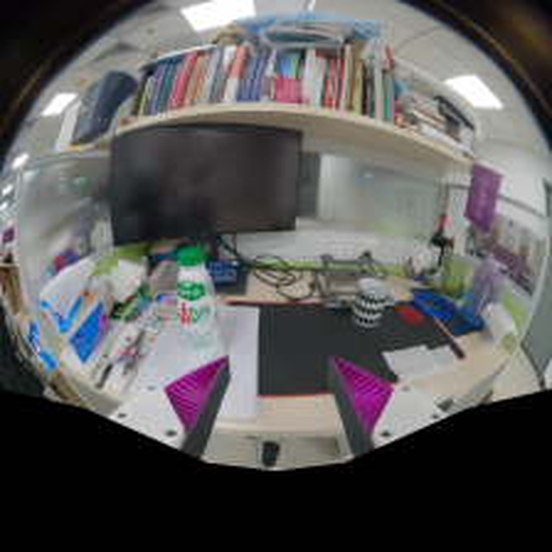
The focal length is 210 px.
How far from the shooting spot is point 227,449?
635 mm

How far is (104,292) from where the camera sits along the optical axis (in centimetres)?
36.2

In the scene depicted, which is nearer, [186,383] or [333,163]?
[186,383]

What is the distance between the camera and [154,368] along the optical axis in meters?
0.320

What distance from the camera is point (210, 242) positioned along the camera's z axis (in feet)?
2.215

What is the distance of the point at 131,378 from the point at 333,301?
1.689ft

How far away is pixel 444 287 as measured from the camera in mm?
602

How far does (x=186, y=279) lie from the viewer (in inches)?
11.43

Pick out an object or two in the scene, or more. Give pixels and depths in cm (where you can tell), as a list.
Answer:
- black-and-white patterned cup (370, 304): 45.5 cm
- dark monitor (208, 181): 52.7 cm
- clear water bottle (193, 301)
- black desk mat (301, 351): 40.7 cm

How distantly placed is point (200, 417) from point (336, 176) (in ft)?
2.485

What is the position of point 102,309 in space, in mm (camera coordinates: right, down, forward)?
(-380, 75, 344)

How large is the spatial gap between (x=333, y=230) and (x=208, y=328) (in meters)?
0.583

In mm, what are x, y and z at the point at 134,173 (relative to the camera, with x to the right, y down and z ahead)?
(-387, -273, 436)

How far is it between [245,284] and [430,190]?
822mm

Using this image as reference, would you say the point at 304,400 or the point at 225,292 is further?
the point at 225,292

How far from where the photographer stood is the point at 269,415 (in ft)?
0.905

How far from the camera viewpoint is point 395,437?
0.172 ft

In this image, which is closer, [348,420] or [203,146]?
[348,420]
